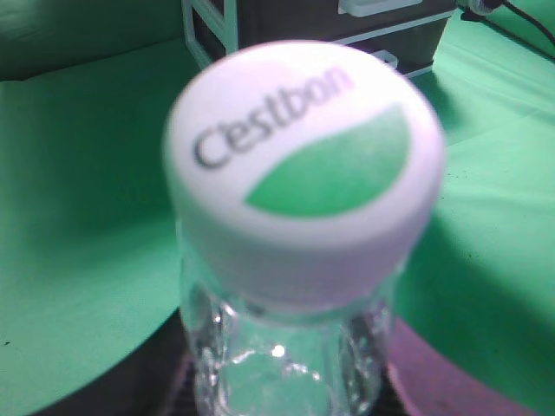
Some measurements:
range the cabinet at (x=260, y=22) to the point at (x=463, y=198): 0.32 m.
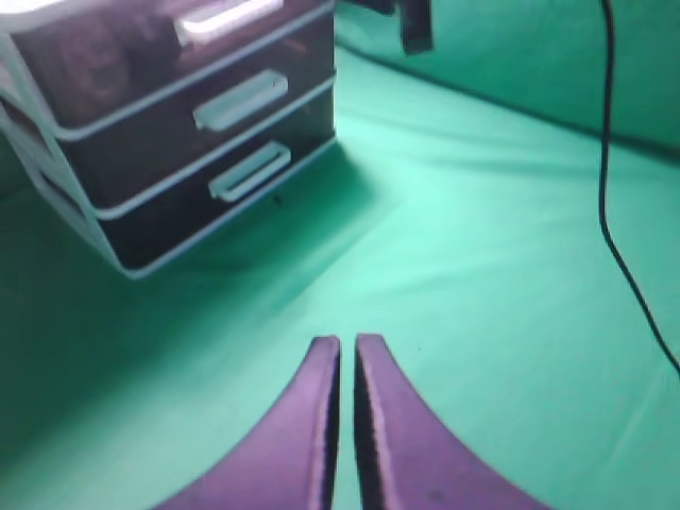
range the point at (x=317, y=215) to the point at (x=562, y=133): 0.37 m.
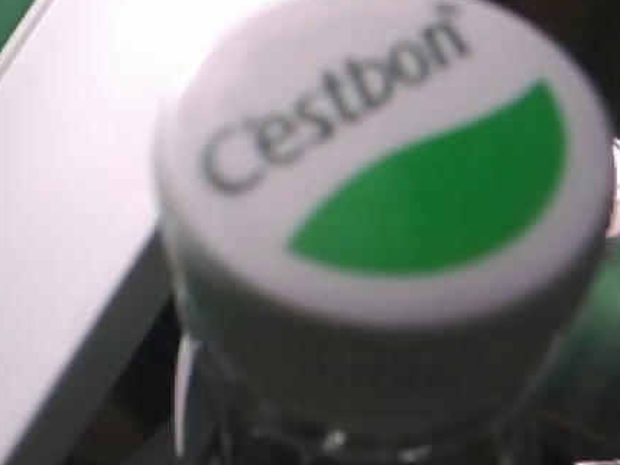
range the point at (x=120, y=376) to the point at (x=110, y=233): 0.04 m.
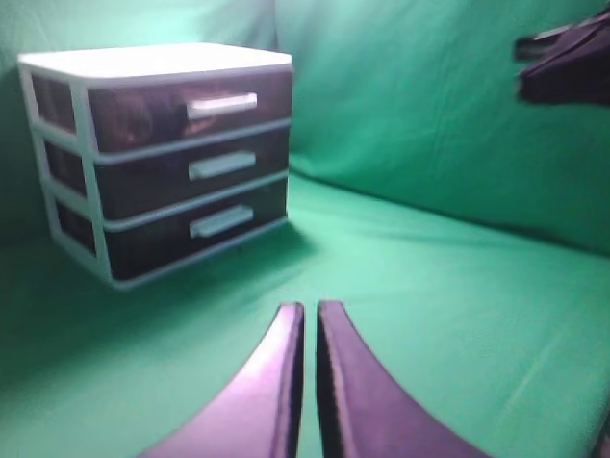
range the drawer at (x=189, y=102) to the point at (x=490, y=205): 0.55 m.
